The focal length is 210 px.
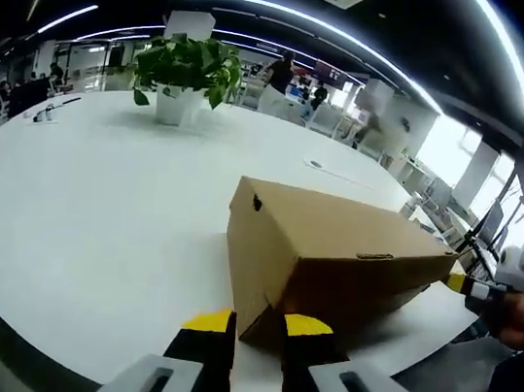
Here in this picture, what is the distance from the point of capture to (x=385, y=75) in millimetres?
3978

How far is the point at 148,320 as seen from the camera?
0.481ft

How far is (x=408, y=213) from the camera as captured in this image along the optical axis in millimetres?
449

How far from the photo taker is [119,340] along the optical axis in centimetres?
11.7

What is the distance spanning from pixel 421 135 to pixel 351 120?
2.287 m

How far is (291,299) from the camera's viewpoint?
10.5 centimetres

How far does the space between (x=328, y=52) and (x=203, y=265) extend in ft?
20.246

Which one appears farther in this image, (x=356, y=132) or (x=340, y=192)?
(x=356, y=132)

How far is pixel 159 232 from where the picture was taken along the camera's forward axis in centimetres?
24.0

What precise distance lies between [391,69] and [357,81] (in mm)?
1722

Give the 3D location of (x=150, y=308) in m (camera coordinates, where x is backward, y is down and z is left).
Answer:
(-0.158, 0.108, 0.111)

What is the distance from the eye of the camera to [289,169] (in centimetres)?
53.4

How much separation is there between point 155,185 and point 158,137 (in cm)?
22.4

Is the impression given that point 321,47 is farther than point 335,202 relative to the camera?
Yes

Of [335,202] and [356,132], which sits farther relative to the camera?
[356,132]

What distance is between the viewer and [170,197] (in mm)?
302

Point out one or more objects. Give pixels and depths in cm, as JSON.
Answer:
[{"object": "white round table", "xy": [83, 218], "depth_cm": 20.5}, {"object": "potted plant", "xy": [186, 67], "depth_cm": 42.1}, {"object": "brown cardboard shoe box", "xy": [327, 256], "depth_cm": 10.2}]

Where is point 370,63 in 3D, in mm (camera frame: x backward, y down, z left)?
(-3851, -3440, -2696)
